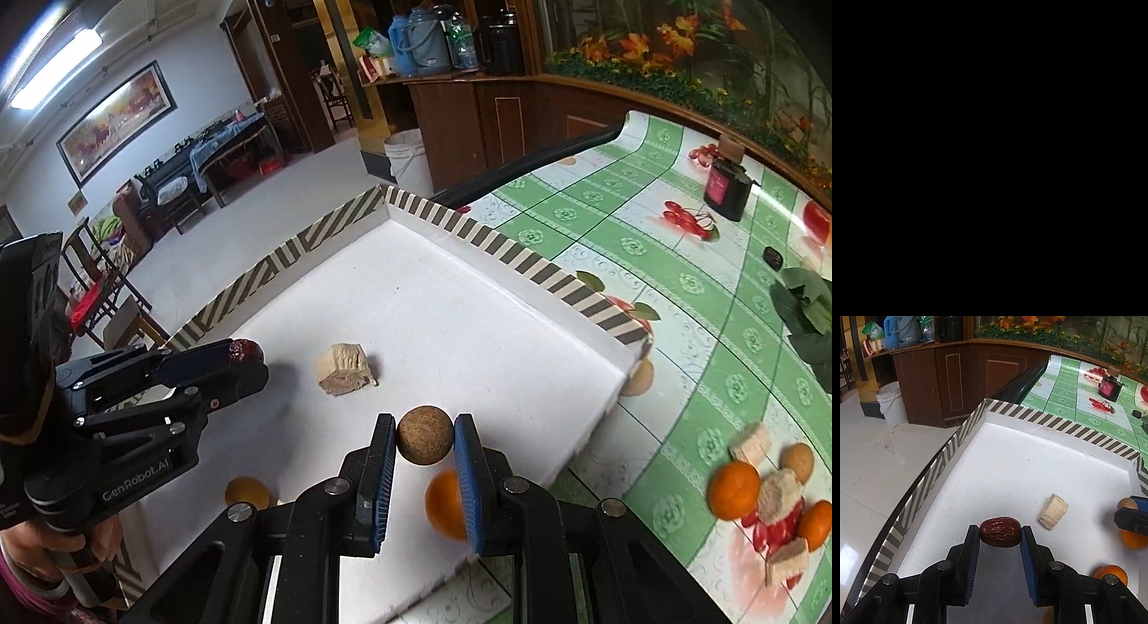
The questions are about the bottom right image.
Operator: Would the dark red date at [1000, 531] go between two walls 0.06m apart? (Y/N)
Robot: Y
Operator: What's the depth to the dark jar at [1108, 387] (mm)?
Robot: 353mm
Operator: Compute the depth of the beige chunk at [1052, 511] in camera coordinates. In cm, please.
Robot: 14.2cm
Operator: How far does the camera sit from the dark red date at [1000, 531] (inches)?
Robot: 4.4in
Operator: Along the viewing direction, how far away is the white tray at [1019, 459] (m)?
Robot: 0.203m
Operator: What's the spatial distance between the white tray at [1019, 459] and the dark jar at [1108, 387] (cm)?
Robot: 37.0cm
